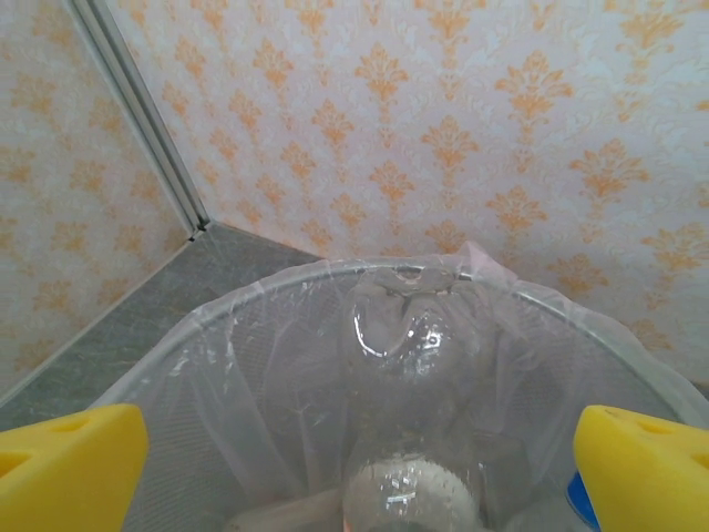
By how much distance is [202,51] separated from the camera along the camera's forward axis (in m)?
0.53

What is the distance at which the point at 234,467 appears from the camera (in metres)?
0.26

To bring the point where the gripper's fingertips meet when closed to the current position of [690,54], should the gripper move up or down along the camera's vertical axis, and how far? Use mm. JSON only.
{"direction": "up", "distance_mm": 171}

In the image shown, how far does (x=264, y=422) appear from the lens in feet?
0.89

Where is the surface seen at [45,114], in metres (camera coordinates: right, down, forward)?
(-0.419, -0.197, 0.573)

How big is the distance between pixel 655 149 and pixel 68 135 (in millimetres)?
698

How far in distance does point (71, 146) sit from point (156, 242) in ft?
0.69

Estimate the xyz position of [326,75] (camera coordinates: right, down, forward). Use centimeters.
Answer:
(-3.4, -19.6, 45.4)

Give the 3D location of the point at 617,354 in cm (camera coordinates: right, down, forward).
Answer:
(10.7, 3.8, 17.7)

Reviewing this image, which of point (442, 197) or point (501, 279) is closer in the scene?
point (501, 279)

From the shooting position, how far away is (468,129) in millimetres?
403

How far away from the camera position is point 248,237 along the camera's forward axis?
729mm

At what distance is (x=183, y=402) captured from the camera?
22.2 centimetres

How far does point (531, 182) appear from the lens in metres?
0.40

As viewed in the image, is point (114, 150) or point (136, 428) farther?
point (114, 150)

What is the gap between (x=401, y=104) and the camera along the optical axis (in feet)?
1.40

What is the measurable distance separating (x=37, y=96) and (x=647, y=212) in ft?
2.34

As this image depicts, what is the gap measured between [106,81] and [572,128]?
622 mm

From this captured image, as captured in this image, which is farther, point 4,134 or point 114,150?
point 114,150

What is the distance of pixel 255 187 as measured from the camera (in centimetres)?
66.3

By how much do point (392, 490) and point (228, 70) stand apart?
0.50 metres

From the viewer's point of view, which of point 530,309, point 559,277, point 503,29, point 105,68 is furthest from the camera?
point 105,68

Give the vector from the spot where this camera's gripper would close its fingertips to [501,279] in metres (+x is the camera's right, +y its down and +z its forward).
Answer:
(0.070, -0.027, 0.121)

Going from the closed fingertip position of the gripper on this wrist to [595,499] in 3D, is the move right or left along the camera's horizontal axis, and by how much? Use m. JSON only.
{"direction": "right", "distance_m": 0.048}

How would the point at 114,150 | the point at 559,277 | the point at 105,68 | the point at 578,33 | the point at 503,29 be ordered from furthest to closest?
the point at 114,150 → the point at 105,68 → the point at 559,277 → the point at 503,29 → the point at 578,33

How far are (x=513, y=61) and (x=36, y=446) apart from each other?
14.80 inches

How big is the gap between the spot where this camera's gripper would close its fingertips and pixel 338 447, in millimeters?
255
